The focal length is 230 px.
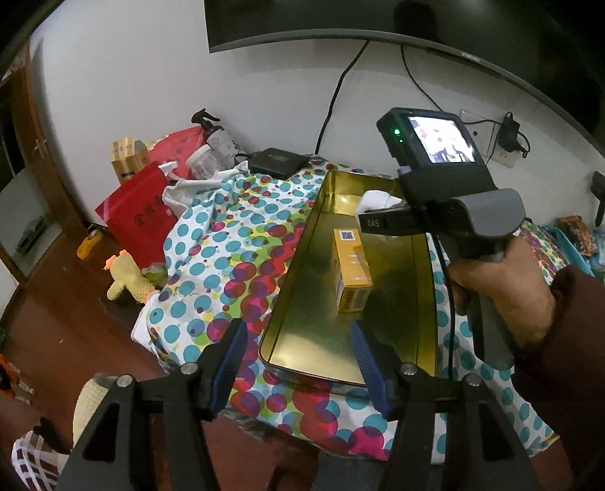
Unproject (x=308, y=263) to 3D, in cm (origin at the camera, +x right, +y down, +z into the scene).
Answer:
(1.3, 0.4, 30.3)

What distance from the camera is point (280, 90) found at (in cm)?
41.3

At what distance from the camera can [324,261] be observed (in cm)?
30.5

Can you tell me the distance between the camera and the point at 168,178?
41.2 centimetres

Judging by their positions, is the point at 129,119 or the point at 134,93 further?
the point at 129,119

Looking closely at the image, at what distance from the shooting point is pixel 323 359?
0.218 meters

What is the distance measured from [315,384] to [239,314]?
12.3 centimetres

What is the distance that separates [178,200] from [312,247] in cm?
29.8

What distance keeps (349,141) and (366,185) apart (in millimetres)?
154

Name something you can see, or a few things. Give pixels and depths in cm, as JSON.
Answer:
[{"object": "white cloth", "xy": [212, 242], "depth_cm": 34.4}, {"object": "yellow box", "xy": [354, 274], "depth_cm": 22.4}]

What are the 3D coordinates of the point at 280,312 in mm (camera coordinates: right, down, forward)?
(-18, 52, 229)

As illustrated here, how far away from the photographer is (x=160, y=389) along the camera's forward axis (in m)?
0.066

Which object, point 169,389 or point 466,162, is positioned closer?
point 169,389

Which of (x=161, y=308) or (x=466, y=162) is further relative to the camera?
(x=161, y=308)

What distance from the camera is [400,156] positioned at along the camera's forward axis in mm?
143

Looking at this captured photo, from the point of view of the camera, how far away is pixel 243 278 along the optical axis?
29.6 centimetres

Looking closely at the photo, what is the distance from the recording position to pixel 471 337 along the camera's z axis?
0.217 metres

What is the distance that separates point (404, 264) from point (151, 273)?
461 millimetres
